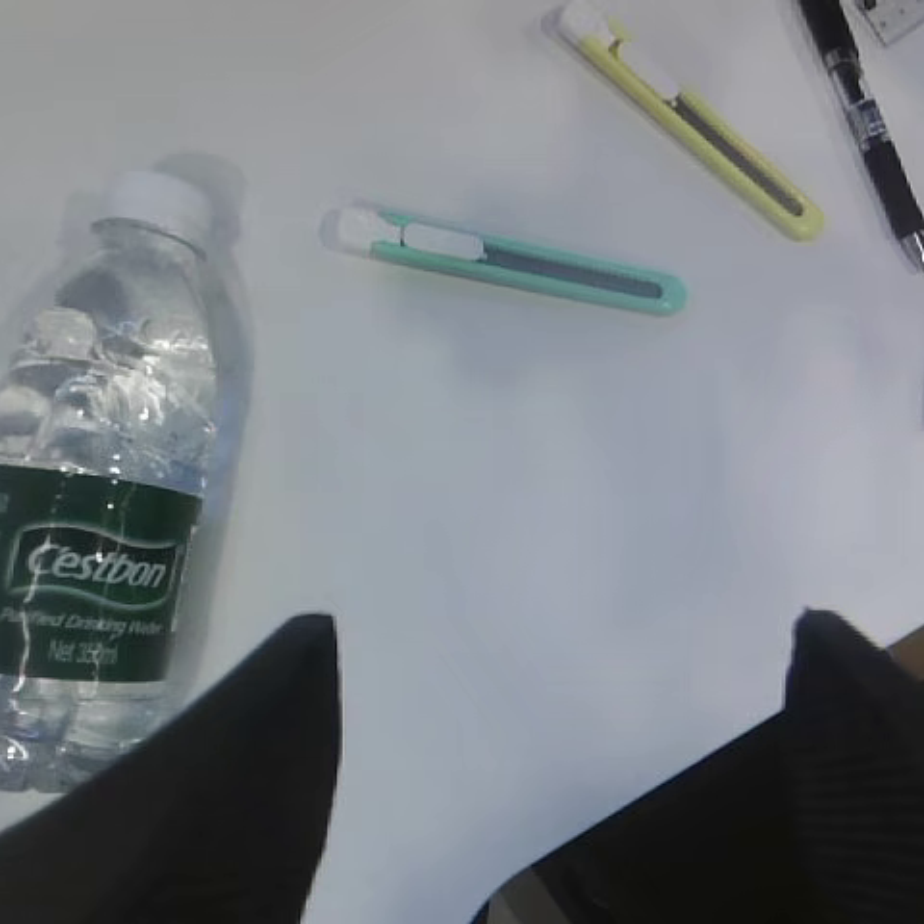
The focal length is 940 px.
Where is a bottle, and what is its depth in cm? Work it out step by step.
Location: (77, 511)
Edges: (25, 788), (144, 173)
Size in pixels = √((144 - 25)² + (788 - 173)²) = 626 px
Real size ≈ 17.5 cm
Depth = focal length × real size / size in pixels = 940 × 17.5 / 626 = 26.3 cm
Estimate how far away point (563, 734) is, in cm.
32.6
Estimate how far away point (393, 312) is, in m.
0.337
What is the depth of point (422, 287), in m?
0.341
